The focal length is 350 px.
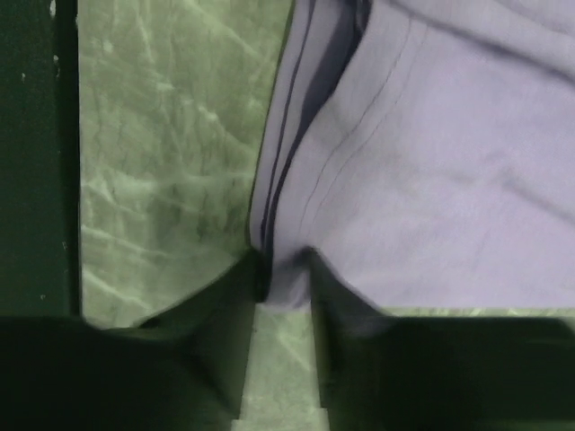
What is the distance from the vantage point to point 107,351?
3.9cm

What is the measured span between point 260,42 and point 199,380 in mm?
95

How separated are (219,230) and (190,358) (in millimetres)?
86

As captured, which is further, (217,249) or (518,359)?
(217,249)

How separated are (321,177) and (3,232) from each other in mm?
113

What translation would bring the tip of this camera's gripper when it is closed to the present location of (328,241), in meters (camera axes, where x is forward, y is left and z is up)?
(0.000, -0.020, 0.007)

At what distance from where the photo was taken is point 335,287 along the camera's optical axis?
10.1 centimetres

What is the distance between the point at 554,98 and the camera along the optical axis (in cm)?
13.3

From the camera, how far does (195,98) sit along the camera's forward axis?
0.114 m

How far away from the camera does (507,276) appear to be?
0.187 meters

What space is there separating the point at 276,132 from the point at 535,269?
0.538 ft

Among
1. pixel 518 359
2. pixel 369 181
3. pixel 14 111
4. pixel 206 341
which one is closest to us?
pixel 518 359

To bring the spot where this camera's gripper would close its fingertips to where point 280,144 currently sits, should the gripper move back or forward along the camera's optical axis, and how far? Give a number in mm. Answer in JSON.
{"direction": "back", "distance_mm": 24}

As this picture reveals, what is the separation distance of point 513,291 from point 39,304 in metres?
0.231

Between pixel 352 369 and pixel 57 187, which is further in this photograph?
pixel 57 187

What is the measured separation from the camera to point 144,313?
0.507 feet

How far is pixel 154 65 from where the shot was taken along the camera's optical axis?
10.6cm

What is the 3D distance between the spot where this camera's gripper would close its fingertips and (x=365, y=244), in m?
0.037

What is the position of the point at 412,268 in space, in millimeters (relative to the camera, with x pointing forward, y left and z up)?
(168, -56, -26)

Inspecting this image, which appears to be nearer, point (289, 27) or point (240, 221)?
point (289, 27)

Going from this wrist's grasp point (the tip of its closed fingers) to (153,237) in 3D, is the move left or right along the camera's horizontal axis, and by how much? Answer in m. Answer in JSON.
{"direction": "left", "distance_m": 0.049}

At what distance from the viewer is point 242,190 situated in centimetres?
13.4

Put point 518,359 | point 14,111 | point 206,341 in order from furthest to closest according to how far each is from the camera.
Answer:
point 14,111 → point 206,341 → point 518,359

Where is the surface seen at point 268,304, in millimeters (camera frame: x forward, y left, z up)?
(163, 12, -42)

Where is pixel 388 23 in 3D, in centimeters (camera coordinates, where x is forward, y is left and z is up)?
(10.5, -2.8, 5.7)

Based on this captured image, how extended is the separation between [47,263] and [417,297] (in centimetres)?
16.5

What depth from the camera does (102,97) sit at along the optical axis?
108mm
